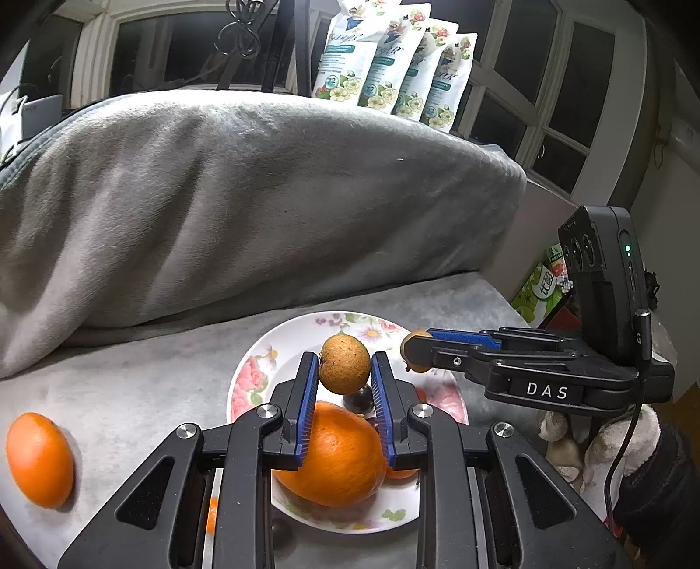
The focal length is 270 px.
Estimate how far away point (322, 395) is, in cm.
20.2
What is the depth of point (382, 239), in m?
0.275
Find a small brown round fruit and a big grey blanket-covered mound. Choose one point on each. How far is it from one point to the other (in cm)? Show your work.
Small brown round fruit: at (344, 363), depth ≈ 12.1 cm
Big grey blanket-covered mound: at (218, 197), depth ≈ 15.8 cm
Difference across the image ≈ 12.7 cm
Depth difference = 15.8 - 12.1 = 3.7 cm
Straight-line distance = sqrt(difference across the image^2 + depth difference^2) = sqrt(12.7^2 + 3.7^2) = 13.2 cm
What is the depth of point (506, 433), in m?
0.062
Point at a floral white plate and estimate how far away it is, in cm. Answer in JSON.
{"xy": [254, 377], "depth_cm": 18.1}
